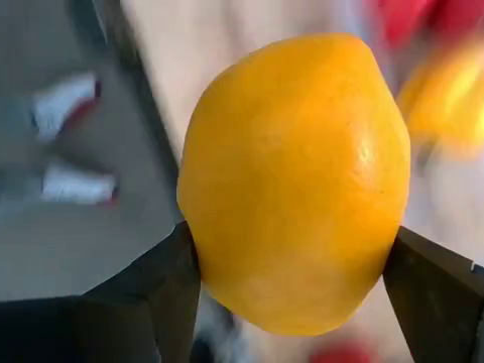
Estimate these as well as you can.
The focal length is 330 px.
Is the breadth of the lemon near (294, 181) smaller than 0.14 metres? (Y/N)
Y
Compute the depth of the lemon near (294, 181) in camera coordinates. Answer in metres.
0.074 metres
